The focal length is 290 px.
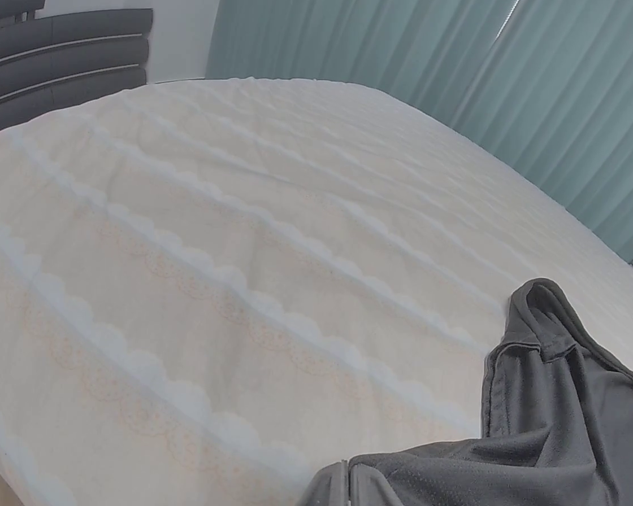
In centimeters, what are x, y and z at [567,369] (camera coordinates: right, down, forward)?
(23.6, 9.8, 20.0)

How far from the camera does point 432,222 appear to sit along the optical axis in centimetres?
34.8

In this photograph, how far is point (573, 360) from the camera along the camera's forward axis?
0.207m

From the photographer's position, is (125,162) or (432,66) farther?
(432,66)

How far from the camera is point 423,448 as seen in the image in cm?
13.4

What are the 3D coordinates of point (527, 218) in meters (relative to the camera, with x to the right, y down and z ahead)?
(0.463, -0.097, 0.564)

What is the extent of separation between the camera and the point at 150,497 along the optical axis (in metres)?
0.087

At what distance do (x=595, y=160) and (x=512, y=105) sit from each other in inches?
19.75

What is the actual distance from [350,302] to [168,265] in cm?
12.6

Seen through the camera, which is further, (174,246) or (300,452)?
(174,246)

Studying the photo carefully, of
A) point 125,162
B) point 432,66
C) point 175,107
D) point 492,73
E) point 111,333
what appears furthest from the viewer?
point 432,66

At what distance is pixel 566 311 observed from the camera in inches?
9.41

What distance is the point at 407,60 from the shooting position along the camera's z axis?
1387 mm

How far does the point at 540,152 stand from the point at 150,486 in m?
1.760

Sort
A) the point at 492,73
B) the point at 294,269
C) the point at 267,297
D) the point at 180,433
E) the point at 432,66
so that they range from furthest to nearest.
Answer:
1. the point at 432,66
2. the point at 492,73
3. the point at 294,269
4. the point at 267,297
5. the point at 180,433

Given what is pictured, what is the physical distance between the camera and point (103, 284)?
0.159 meters

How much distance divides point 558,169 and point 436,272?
151.6 centimetres

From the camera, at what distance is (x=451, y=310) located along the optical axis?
0.777 feet

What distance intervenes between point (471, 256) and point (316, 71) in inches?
67.86

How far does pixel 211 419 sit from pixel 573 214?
1.822 m

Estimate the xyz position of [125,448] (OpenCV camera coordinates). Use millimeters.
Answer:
(-89, 81, 99)

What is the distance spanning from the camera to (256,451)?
0.379ft
